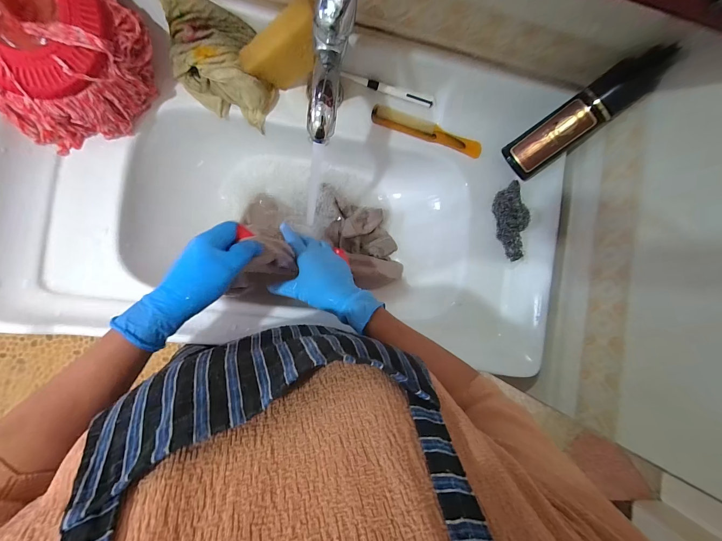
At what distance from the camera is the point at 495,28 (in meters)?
0.408

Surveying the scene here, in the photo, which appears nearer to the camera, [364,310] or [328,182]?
[364,310]

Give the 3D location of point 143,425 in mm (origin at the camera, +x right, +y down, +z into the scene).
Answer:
(-128, 91, 178)

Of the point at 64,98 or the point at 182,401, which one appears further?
the point at 64,98

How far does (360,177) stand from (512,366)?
1.429 ft

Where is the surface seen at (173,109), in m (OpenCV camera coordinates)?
(-0.286, -0.245, 0.463)

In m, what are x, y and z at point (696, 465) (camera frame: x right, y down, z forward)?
(0.393, 0.228, 0.356)

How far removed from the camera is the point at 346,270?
1.504ft

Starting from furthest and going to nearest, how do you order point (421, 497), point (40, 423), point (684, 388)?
point (684, 388) > point (40, 423) > point (421, 497)

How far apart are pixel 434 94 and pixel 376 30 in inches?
5.27

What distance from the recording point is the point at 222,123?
0.511 meters

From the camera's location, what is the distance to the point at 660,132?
0.394 meters

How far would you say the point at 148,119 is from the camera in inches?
17.67

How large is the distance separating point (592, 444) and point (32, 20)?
0.878m

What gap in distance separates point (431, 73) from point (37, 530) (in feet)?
1.955

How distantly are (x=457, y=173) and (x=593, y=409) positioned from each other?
0.408m

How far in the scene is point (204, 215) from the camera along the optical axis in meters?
0.549

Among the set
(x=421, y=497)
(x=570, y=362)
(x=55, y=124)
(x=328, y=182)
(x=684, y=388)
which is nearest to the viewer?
(x=421, y=497)

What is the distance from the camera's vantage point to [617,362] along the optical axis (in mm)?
409

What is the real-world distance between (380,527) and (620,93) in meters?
0.586

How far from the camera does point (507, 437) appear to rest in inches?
9.87

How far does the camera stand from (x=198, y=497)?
14.6cm

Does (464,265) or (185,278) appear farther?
(464,265)
